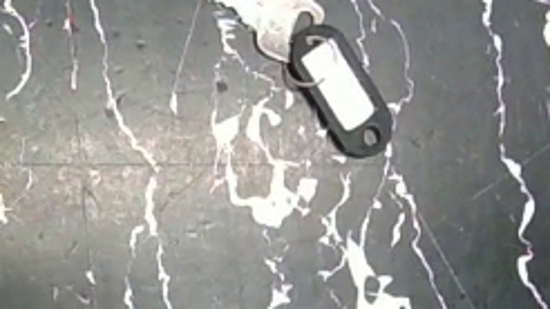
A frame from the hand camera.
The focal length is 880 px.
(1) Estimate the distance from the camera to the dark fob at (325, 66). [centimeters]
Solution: From the lens, the dark fob at (325, 66) is about 29.2cm away.
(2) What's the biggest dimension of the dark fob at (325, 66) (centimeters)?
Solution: At full length, the dark fob at (325, 66) measures close to 4.8cm.
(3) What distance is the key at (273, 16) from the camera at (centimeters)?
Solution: By my estimate, the key at (273, 16) is 29.3cm from the camera.
